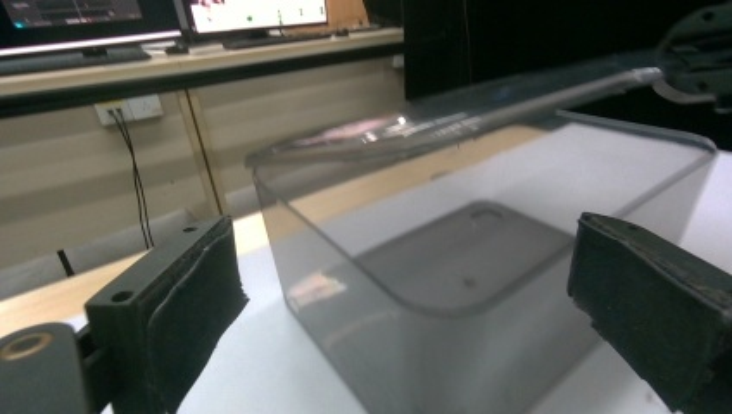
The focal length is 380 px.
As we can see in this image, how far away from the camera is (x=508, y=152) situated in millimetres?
340

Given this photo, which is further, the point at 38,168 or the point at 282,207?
the point at 38,168

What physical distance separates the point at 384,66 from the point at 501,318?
5.553 feet

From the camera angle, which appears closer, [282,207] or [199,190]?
[282,207]

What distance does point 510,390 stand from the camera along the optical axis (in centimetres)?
15.6

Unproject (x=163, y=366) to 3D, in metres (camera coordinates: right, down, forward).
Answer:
(-0.034, 0.026, 0.062)

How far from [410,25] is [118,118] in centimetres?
96.6

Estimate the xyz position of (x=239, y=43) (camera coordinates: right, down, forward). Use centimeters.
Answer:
(-50.8, -65.2, 148.6)

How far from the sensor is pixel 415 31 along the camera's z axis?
1.287m

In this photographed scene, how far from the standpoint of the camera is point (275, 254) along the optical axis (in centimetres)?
23.2

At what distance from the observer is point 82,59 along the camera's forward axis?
129.2 cm

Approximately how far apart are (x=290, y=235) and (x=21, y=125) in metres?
1.228

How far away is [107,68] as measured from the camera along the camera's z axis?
1.117 m

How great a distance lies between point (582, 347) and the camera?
0.196m

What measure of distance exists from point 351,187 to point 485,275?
120mm

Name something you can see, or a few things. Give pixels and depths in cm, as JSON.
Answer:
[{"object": "box", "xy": [482, 214], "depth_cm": 35.2}]

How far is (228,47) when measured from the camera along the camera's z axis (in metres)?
1.429

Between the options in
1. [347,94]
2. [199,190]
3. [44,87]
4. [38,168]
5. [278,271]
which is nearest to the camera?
[278,271]
